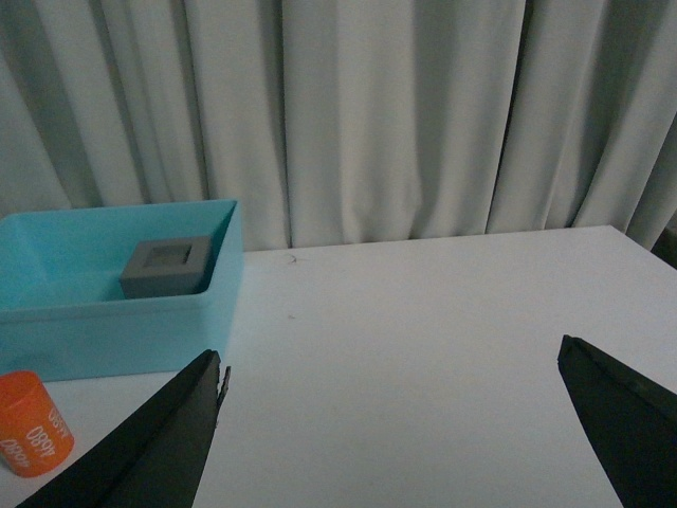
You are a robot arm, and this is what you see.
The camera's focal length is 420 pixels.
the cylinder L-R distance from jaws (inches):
left by 10.1
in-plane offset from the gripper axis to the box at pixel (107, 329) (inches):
left by 9.4; down by 7.8
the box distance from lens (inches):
16.4
